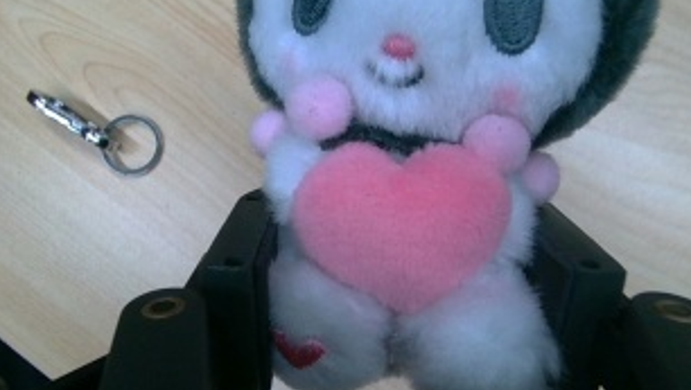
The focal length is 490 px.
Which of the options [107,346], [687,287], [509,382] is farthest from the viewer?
[107,346]

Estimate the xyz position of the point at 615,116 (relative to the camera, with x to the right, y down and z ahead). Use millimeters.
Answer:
(125, -37, 227)

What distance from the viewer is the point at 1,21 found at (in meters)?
0.26

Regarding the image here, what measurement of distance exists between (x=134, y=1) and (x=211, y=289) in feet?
0.74

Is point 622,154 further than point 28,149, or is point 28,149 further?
point 28,149

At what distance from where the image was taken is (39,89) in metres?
0.25

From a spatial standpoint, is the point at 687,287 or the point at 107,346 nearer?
the point at 687,287

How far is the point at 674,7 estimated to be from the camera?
228 mm

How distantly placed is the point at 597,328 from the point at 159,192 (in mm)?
215

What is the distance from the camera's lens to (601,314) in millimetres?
76

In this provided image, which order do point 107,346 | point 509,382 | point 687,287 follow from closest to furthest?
point 509,382, point 687,287, point 107,346

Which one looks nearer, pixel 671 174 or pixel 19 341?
pixel 671 174

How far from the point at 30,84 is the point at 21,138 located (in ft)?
0.09

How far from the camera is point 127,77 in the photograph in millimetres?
250

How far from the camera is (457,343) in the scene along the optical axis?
0.07 metres

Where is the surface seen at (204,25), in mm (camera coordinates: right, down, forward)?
(-71, -85, 248)

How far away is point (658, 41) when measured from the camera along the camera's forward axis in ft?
0.74

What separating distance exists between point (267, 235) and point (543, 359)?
0.166 ft

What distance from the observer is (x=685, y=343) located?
6.2 centimetres

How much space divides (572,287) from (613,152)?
0.18 m

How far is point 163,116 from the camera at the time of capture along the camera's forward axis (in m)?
0.25

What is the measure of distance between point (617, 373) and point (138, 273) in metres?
0.22

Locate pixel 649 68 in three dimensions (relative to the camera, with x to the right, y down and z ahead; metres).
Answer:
(0.141, -0.059, 0.227)
